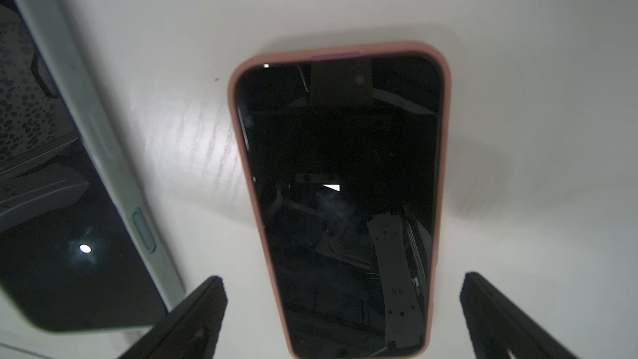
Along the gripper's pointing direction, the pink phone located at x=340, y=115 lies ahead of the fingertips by 2.3 cm.
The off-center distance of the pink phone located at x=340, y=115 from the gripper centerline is 0.1 cm to the left.
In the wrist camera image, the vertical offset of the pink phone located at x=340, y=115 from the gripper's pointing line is 5.6 cm up.
